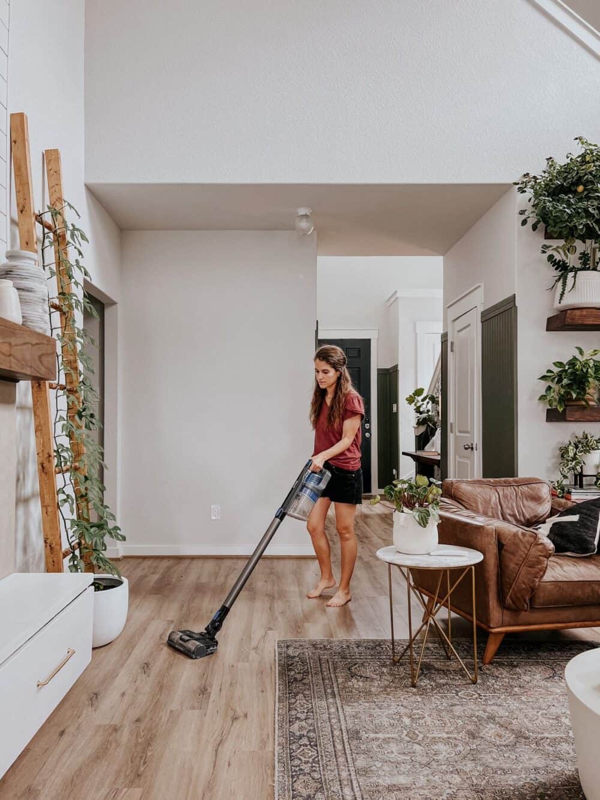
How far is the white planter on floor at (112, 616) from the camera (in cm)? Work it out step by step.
Opposite edges: (106, 574), (105, 645)
Real size ≈ 32.5 cm
Apparent size = sqrt((106 - 105)^2 + (645 - 574)^2) = 71 px
Focal length ≈ 630 px
Distance from the camera = focal length * real size / apparent size = 630 * 32.5 / 71 = 288.4 cm
